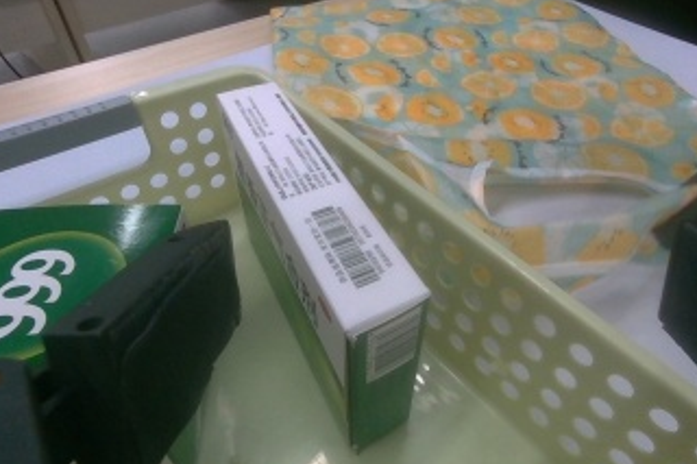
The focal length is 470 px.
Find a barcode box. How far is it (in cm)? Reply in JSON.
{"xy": [347, 284], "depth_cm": 14.1}
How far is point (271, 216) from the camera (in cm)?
17.9
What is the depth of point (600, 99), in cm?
41.6
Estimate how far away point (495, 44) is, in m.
0.48
